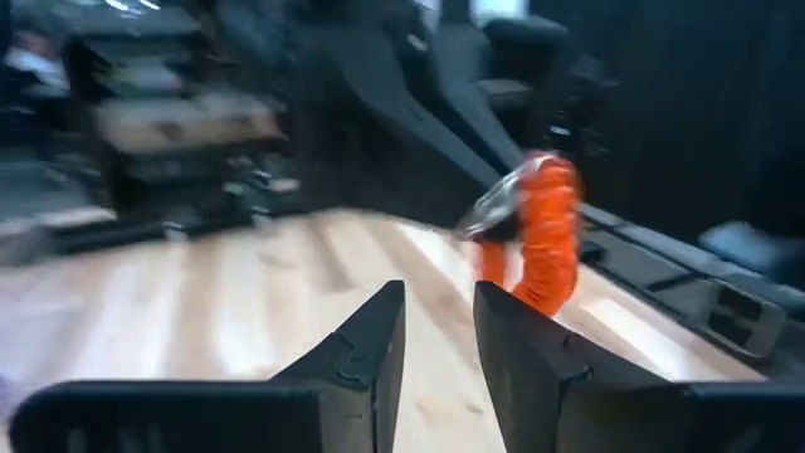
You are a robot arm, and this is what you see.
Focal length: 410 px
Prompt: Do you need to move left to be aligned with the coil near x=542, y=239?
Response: No

